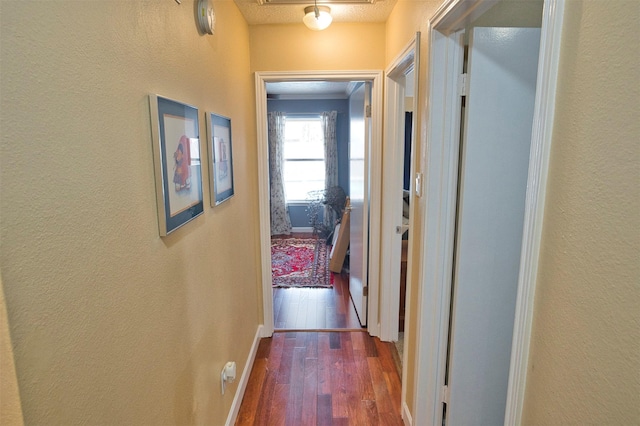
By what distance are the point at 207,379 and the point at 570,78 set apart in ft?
5.36

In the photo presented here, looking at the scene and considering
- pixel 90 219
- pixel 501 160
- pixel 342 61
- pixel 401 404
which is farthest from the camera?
pixel 342 61

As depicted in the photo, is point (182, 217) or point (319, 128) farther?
point (319, 128)

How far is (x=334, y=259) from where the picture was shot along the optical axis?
14.5 ft

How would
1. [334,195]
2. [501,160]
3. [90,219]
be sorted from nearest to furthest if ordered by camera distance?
[90,219], [501,160], [334,195]

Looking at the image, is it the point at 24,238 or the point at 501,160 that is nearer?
the point at 24,238

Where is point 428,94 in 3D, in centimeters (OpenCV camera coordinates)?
(48, -52, 158)

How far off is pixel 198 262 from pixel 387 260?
5.21 feet

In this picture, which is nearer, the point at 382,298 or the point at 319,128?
the point at 382,298

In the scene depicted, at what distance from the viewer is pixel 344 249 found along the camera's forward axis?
4340 millimetres

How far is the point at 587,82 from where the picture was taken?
662 millimetres

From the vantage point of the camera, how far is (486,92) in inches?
57.7

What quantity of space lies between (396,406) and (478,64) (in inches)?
75.4

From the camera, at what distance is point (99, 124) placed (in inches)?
32.1

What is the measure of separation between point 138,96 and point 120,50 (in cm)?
12

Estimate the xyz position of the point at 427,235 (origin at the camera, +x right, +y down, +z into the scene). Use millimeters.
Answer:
(486, 102, 1633)

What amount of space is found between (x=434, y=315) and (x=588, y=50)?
129cm

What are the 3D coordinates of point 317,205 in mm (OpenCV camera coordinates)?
(-43, -129, 6188)

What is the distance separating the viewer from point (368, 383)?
2381 mm

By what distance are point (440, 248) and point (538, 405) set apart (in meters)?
0.86

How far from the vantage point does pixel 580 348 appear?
0.69m

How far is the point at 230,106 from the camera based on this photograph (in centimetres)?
203

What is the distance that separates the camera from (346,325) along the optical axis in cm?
312
